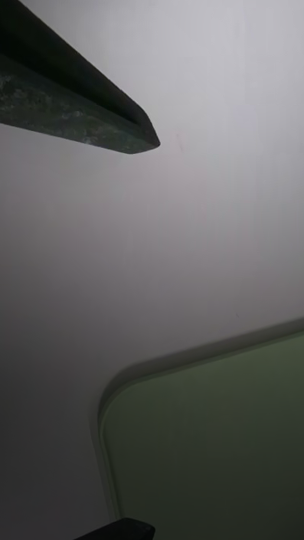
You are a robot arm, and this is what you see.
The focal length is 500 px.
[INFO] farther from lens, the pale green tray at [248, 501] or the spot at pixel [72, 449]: The pale green tray at [248, 501]
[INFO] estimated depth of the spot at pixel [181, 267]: 339 mm
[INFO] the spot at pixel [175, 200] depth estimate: 332 mm
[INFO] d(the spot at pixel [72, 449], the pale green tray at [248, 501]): 152 mm
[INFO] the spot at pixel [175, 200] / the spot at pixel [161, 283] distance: 55 mm
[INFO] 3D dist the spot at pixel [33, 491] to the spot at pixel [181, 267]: 182 mm
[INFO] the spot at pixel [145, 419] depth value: 341 mm
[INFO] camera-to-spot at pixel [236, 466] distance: 372 mm
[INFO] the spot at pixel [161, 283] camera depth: 335 mm
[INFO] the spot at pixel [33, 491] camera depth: 321 mm
